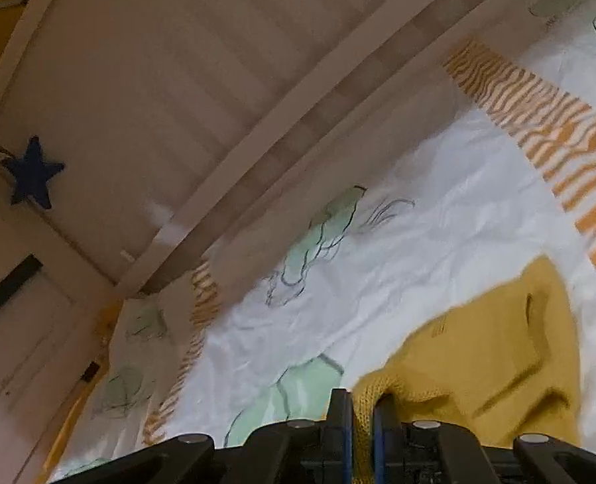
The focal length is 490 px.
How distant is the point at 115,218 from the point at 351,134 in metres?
0.76

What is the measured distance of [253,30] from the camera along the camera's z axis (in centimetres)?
106.6

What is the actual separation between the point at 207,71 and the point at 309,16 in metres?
0.28

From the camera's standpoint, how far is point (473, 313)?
0.34m

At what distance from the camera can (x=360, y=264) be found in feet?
1.95

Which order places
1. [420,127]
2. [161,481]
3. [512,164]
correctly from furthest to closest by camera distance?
[420,127] > [512,164] > [161,481]

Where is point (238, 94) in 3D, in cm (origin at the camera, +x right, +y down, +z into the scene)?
(-14.8, -35.4, 114.8)

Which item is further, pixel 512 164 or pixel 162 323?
pixel 162 323

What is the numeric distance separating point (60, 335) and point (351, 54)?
1070 mm

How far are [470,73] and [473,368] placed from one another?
637 millimetres

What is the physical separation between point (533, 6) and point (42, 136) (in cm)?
130.6

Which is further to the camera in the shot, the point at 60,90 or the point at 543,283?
the point at 60,90

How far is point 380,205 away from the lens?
707 mm

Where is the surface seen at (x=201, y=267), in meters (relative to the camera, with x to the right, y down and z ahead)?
(-0.245, 0.062, 1.245)

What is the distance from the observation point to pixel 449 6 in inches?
36.46

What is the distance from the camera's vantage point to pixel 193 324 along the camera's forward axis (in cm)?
112.6

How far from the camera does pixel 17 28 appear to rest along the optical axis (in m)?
1.10

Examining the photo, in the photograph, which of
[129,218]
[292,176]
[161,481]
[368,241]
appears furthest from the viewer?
[129,218]

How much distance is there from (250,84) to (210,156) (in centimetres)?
22.0

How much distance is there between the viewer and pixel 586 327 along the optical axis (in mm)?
240

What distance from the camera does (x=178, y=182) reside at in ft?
4.26

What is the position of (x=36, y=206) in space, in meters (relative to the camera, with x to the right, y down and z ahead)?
(-0.851, -0.130, 1.442)

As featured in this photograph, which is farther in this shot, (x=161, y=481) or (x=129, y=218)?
(x=129, y=218)
